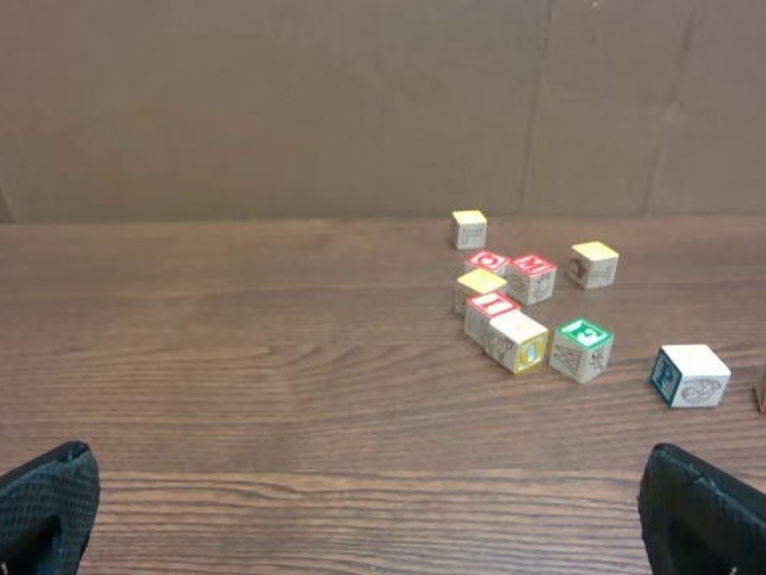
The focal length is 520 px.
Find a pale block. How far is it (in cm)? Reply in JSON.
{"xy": [688, 369], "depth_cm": 32.1}
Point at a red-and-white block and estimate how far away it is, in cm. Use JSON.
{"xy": [529, 270], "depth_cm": 43.4}
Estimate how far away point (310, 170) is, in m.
0.607
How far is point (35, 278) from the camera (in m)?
0.513
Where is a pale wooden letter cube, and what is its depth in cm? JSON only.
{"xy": [581, 344], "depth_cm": 34.9}
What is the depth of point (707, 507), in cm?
7.2
